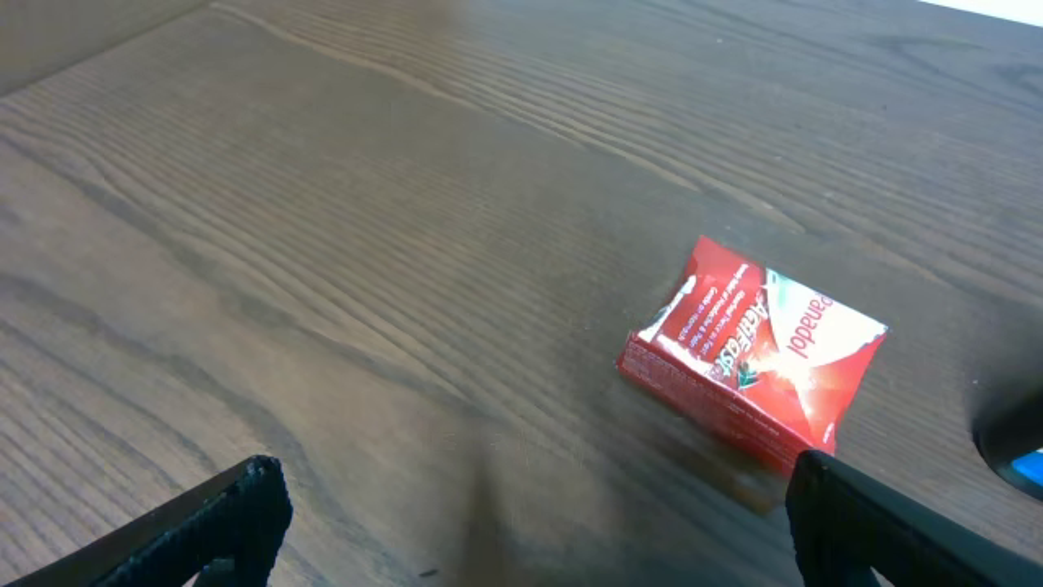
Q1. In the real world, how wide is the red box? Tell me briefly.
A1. Close to 7.5 centimetres.

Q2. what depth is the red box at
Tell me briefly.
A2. 20.3 centimetres from the camera.

